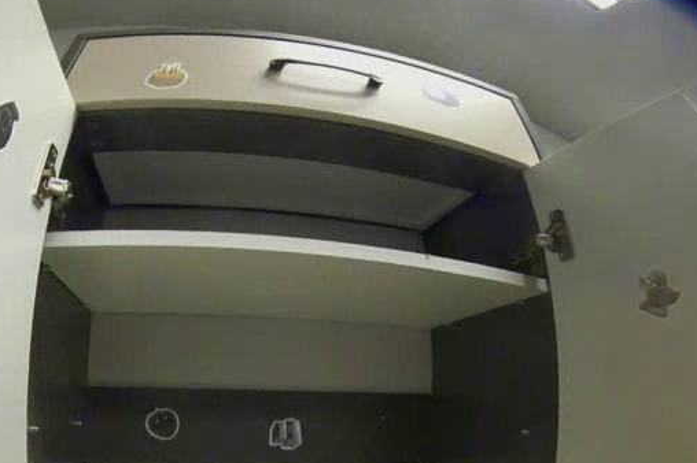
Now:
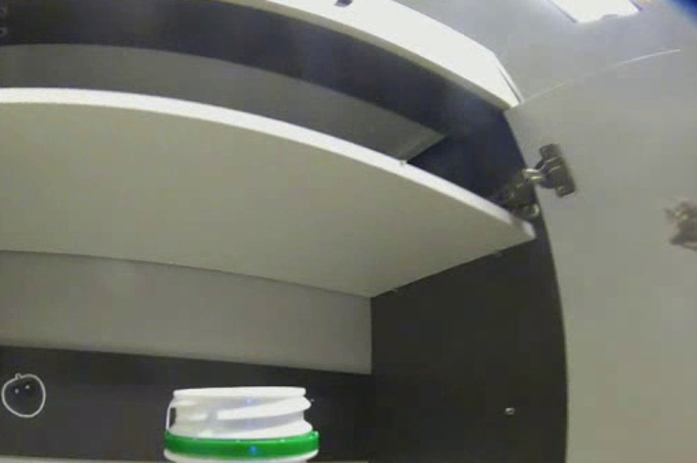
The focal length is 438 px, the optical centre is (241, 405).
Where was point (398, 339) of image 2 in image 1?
[450, 366]
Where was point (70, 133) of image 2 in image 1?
[184, 258]
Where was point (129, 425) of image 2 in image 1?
[241, 442]
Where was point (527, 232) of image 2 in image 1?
[540, 287]
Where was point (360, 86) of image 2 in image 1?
[397, 163]
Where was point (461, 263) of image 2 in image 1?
[495, 307]
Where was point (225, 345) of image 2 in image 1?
[312, 379]
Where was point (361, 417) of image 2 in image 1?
[422, 429]
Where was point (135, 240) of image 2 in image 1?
[236, 305]
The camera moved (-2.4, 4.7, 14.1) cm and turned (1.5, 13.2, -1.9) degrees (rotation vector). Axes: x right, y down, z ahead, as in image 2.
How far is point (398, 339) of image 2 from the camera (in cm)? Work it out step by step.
Same point in image 1: (450, 366)
Lens distortion: too large to triangulate
Depth ≈ 47.5 cm
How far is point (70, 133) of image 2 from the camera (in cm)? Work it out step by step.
Same point in image 1: (184, 258)
Lens distortion: too large to triangulate
Depth ≈ 20.0 cm
